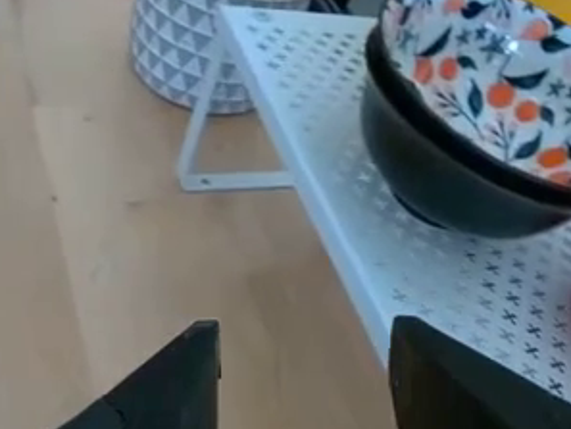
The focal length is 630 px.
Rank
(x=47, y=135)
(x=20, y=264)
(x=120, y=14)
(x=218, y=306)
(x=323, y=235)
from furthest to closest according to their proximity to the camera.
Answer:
(x=120, y=14) → (x=47, y=135) → (x=218, y=306) → (x=20, y=264) → (x=323, y=235)

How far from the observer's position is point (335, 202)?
27.1 cm

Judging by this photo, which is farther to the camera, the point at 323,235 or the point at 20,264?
the point at 20,264

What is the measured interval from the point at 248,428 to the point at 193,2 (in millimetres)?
283

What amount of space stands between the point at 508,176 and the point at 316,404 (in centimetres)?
19.6

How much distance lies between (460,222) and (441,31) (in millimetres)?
95

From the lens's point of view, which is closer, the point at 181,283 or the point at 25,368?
the point at 25,368

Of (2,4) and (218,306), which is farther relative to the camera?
(2,4)

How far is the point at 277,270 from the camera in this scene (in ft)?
1.37

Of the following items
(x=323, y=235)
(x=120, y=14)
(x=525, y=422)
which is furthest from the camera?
(x=120, y=14)

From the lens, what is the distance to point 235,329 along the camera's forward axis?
37.4 centimetres

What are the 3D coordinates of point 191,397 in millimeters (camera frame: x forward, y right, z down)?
(75, -12, 22)

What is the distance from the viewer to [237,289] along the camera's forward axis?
1.295ft

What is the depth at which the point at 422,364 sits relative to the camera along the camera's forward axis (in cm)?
9.0

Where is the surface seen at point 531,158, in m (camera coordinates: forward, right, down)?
(0.289, 0.110, -0.025)

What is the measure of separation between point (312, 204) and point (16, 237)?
0.642ft

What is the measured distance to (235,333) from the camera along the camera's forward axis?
0.37 meters

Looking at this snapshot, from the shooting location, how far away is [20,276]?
34.8 cm

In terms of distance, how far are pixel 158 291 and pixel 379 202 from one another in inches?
6.27

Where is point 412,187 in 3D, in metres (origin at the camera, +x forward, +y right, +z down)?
(0.249, 0.049, -0.010)

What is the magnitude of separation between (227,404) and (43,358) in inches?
4.03

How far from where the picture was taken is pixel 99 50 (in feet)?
1.67

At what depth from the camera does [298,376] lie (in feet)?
1.21
